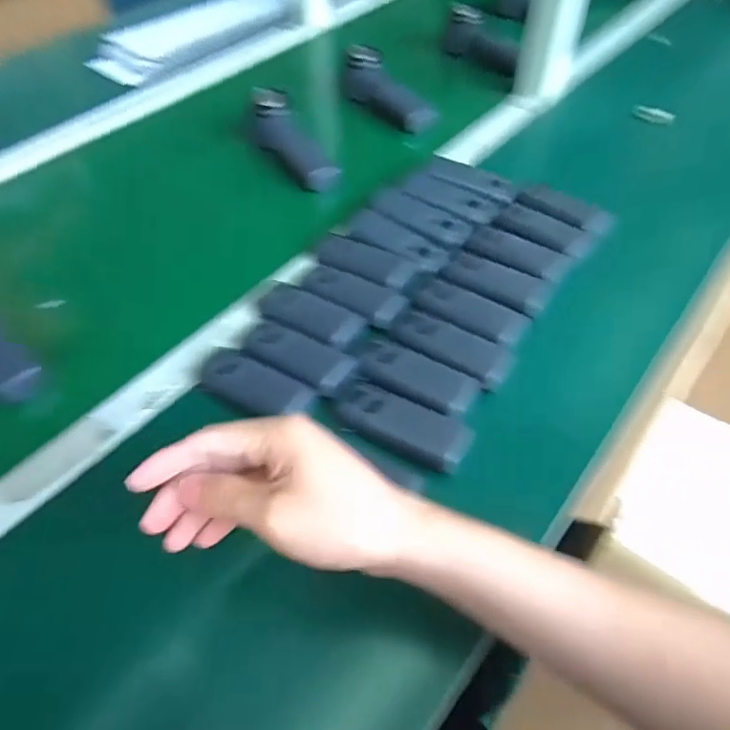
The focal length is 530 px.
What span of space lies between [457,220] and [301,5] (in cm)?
59.4

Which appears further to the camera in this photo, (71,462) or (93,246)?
(93,246)

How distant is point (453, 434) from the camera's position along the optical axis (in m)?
0.402

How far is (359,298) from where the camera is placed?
49.2 centimetres

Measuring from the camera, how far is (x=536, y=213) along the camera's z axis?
563mm

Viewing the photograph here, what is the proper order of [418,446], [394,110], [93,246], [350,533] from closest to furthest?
[350,533] < [418,446] < [394,110] < [93,246]

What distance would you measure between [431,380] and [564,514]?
0.139m

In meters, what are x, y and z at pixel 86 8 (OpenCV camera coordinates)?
(-0.677, -0.867, 1.293)

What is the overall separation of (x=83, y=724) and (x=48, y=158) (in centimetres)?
78.1

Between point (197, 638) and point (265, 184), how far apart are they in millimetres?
759

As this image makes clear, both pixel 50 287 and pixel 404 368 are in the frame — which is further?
pixel 50 287

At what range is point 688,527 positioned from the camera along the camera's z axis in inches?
28.06

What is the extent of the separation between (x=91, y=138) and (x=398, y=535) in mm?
761

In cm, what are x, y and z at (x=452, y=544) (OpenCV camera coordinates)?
(4.4, 9.1, 27.0)

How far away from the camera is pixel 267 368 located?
0.446m

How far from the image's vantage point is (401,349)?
45.1 cm

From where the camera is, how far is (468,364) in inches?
17.18

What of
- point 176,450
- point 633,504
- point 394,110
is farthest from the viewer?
point 633,504

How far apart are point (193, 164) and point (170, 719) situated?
0.863m

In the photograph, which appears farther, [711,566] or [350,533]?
[711,566]

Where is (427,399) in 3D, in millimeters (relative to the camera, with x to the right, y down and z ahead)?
(49, 28, 420)

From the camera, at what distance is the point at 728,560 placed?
68.0 cm

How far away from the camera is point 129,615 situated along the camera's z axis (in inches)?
30.85
